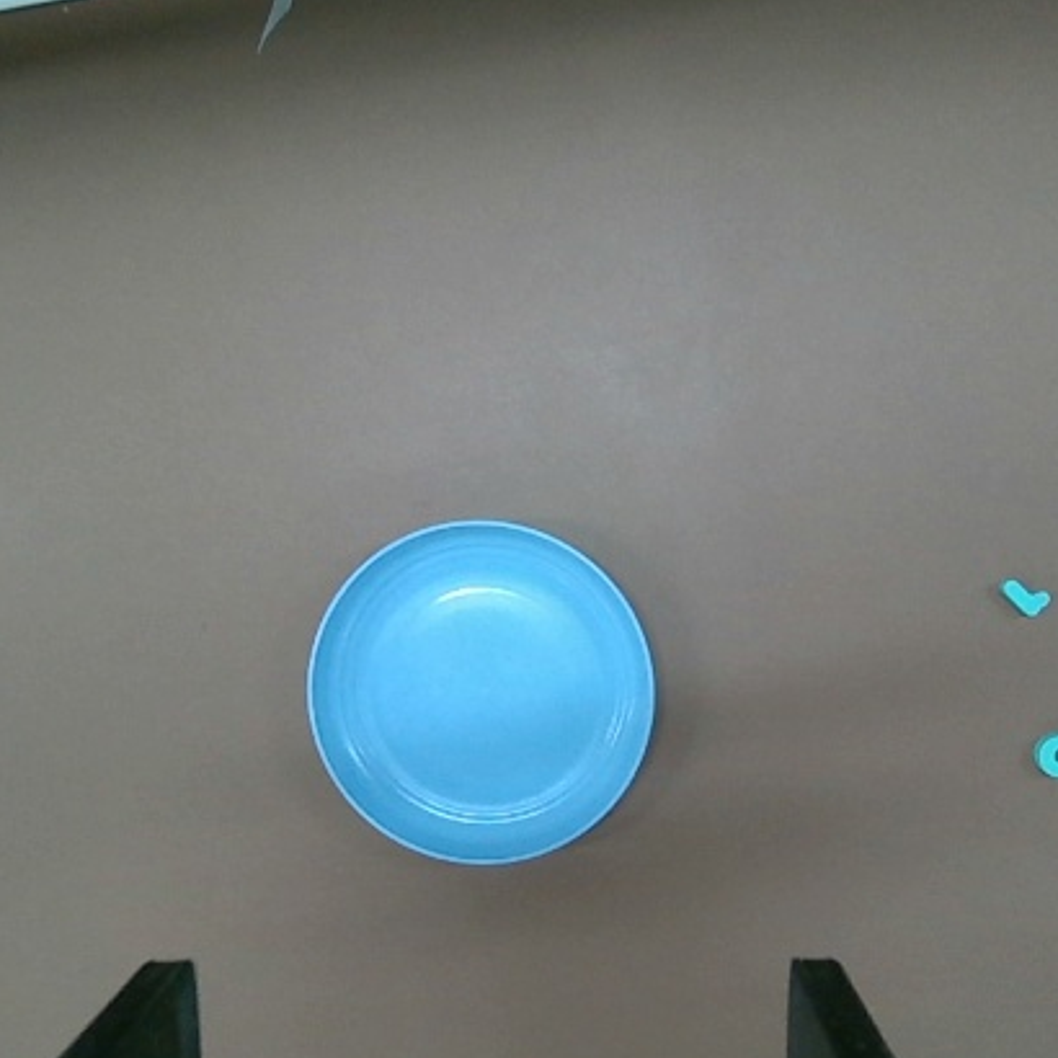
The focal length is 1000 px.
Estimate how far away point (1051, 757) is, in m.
0.58
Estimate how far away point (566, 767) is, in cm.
58.3
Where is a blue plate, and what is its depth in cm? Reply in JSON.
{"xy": [481, 656], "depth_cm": 58.4}
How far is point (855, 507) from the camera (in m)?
0.57
